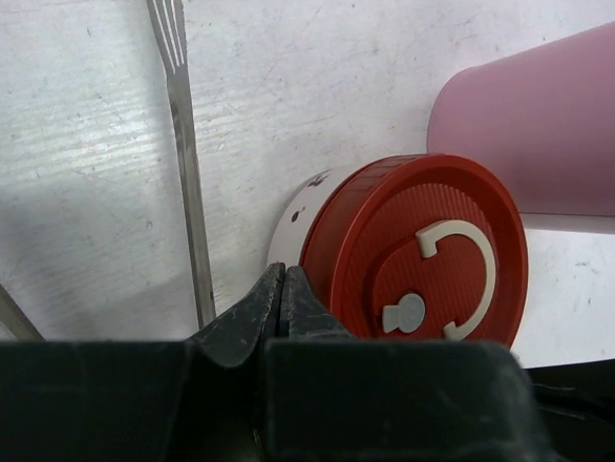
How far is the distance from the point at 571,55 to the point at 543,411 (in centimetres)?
15.6

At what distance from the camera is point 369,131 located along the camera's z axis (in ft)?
0.75

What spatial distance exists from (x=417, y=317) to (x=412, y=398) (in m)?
0.14

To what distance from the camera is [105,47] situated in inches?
6.45

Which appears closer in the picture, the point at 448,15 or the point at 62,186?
the point at 62,186

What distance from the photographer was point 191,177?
18.4cm

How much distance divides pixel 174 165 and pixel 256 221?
0.152 ft

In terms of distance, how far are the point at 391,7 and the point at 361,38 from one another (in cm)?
3.0

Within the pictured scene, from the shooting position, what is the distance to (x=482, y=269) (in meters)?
0.18

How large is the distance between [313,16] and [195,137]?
89 millimetres

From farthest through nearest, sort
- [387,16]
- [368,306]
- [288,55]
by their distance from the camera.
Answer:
[387,16] > [288,55] > [368,306]

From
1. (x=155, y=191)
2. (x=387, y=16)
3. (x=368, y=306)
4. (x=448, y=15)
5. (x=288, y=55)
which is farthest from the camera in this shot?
(x=448, y=15)

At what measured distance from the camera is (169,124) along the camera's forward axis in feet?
0.58

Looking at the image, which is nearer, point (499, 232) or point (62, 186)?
point (62, 186)

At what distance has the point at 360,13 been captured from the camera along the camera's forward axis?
0.22 meters

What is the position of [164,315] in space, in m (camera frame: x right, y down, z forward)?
(-0.064, 0.038, 0.183)

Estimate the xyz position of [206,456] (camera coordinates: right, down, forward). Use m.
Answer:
(-0.012, 0.027, 0.049)

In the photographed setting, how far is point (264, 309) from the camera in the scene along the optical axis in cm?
10.1

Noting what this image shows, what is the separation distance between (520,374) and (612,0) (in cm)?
43.3

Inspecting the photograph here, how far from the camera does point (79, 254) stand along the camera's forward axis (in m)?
0.17

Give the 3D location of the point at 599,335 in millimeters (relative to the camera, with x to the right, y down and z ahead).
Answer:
(261, 93, 367)

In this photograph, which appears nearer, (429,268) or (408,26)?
(429,268)

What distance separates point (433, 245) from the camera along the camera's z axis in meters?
0.17
